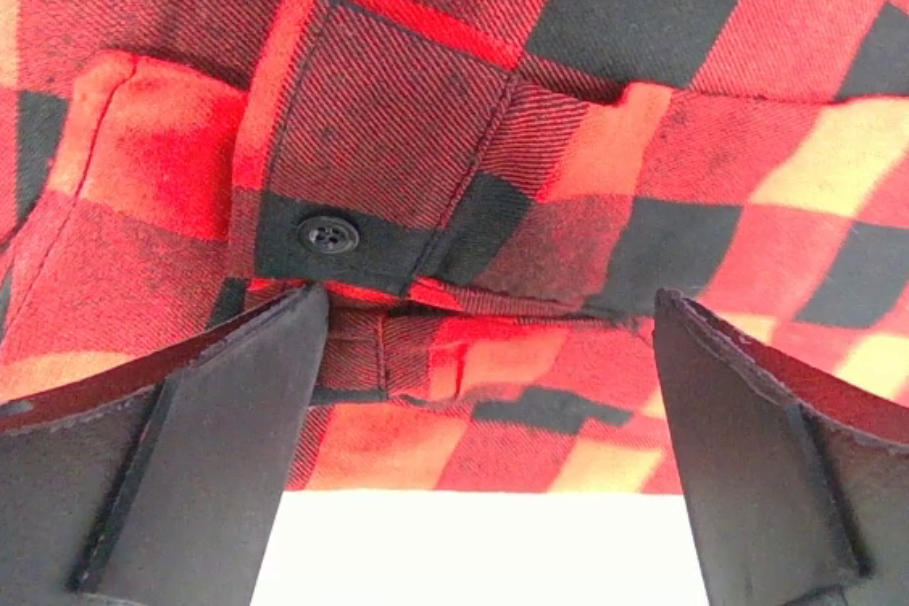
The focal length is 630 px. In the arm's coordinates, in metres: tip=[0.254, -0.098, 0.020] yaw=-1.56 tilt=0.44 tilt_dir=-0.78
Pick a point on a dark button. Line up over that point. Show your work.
Dark button: pixel (324, 234)
Where the gripper would land: (477, 281)
Offset right in the picture ≈ -0.034 m
Offset up in the picture ≈ 0.019 m
Picture right, in the arm's axes = (cos(yaw), sin(yaw)) = (cos(-1.56), sin(-1.56)) = (0.011, -1.000)
Picture up, in the arm's axes = (-sin(yaw), cos(yaw)) = (1.000, 0.011)
Move = offset right × picture right + offset up × picture up = -0.034 × (0.011, -1.000) + 0.019 × (1.000, 0.011) = (0.019, 0.034) m
Goal = tip + move = (0.254, -0.098) + (0.019, 0.034) = (0.273, -0.064) m
Length of the move = √(0.019² + 0.034²) = 0.039 m
Lined up before moving (within 0.02 m)? 0.039 ≥ 0.02, so no
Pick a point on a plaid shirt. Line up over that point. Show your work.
Plaid shirt: pixel (585, 73)
Where the gripper would land: (477, 281)
Offset right in the picture ≈ 0.025 m
Offset up in the picture ≈ 0.050 m
Picture right, in the arm's axes = (cos(yaw), sin(yaw)) = (cos(-1.56), sin(-1.56)) = (0.011, -1.000)
Picture up, in the arm's axes = (-sin(yaw), cos(yaw)) = (1.000, 0.011)
Move = offset right × picture right + offset up × picture up = 0.025 × (0.011, -1.000) + 0.050 × (1.000, 0.011) = (0.050, -0.024) m
Goal = tip + move = (0.254, -0.098) + (0.050, -0.024) = (0.304, -0.122) m
Length of the move = √(0.050² + (-0.024)²) = 0.055 m
Lined up before moving (within 0.02 m)? 0.055 ≥ 0.02, so no
